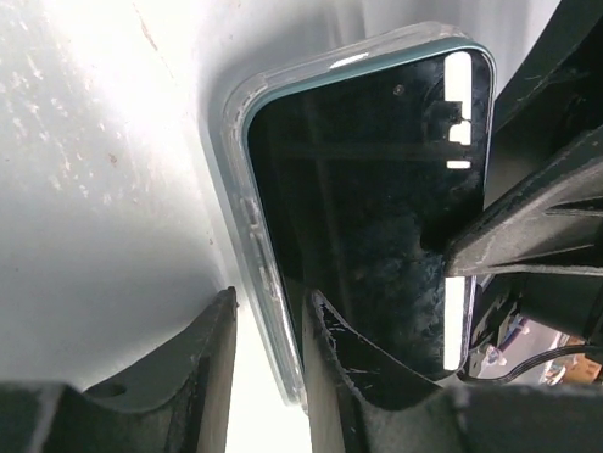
I'm trying to tell which is farther from the camera, the spot at pixel (546, 85) or the spot at pixel (145, 177). the spot at pixel (546, 85)
I'm trying to tell which is farther from the camera, the spot at pixel (459, 259) or the spot at pixel (134, 123). the spot at pixel (459, 259)
I'm trying to tell which is farther from the camera, the spot at pixel (89, 346) or the spot at pixel (279, 54). the spot at pixel (279, 54)
From the camera, how far is the spot at pixel (217, 414)? 101mm
